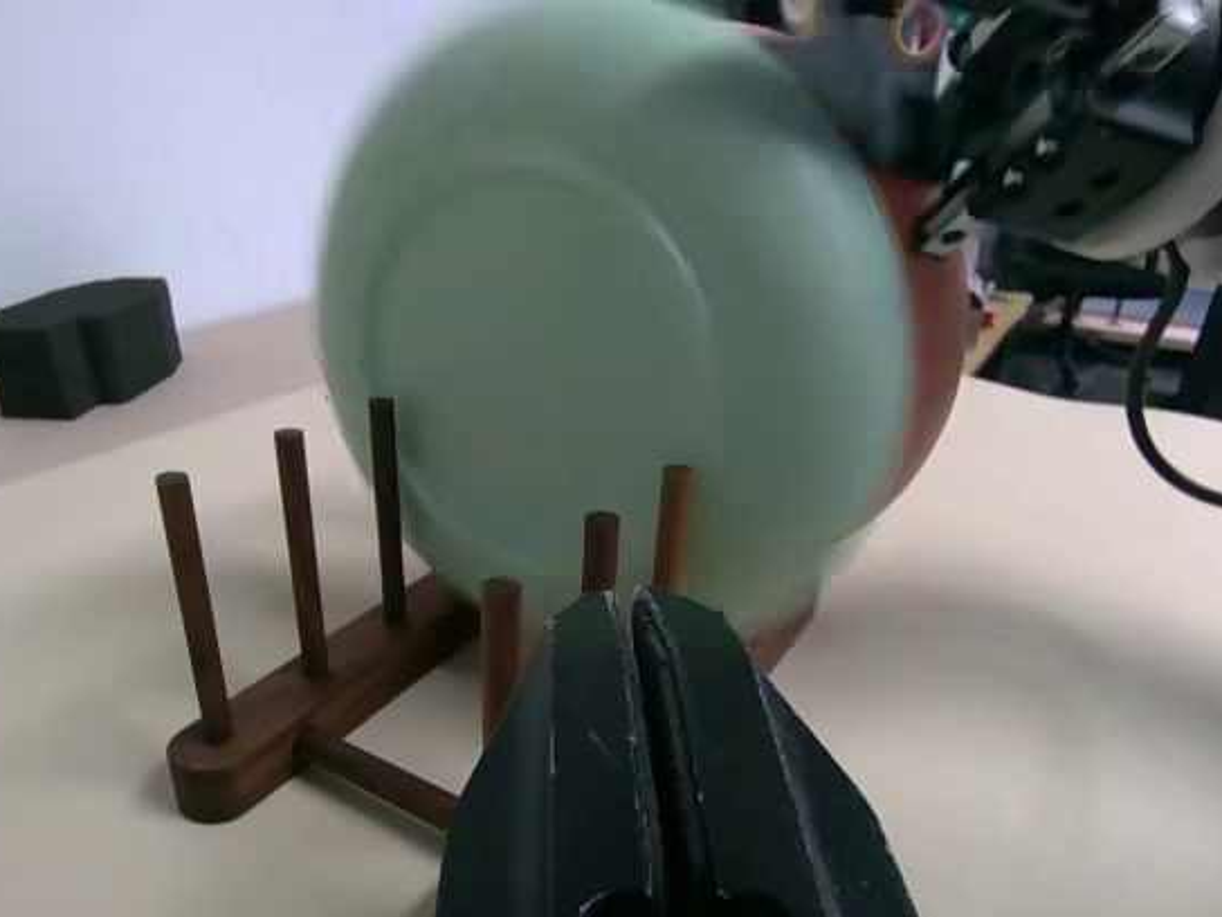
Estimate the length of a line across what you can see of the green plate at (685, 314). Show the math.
Real size ≈ 17.3 cm
Endpoints: (319, 289), (909, 330)
Apparent size = √((909 - 319)² + (330 - 289)²) = 591 px
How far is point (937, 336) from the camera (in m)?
0.25
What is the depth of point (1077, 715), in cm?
29.1
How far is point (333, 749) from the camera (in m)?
0.25
